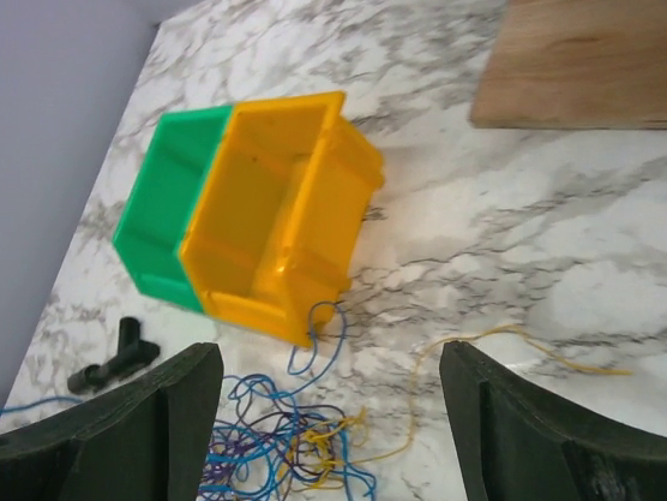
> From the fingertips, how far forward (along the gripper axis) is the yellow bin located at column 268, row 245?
About 9.2 in, forward only.
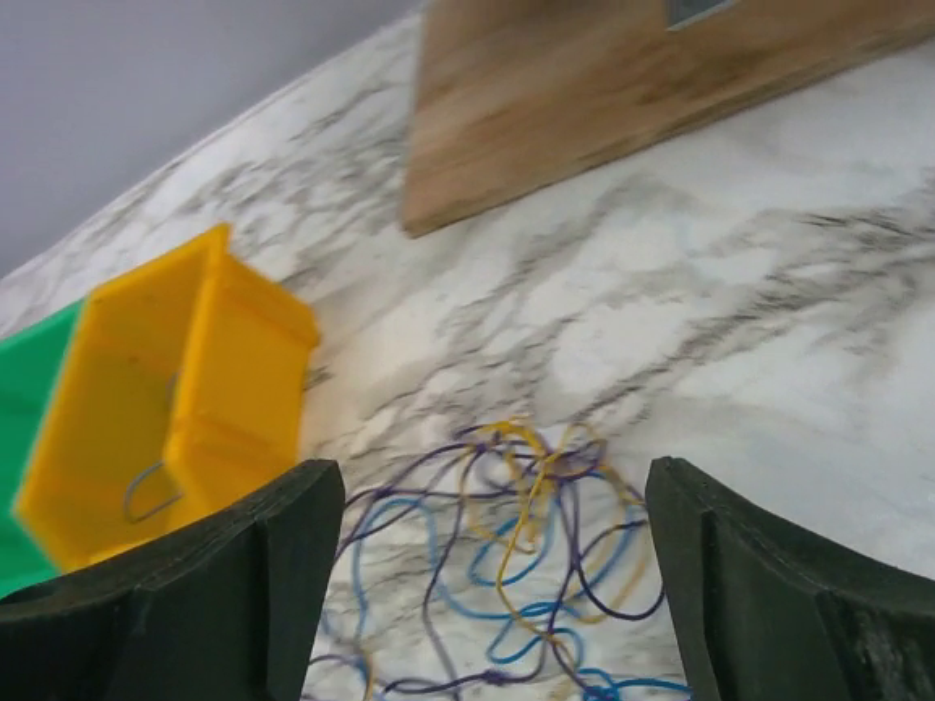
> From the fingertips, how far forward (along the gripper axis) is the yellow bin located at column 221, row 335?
About 5.8 in, forward only.
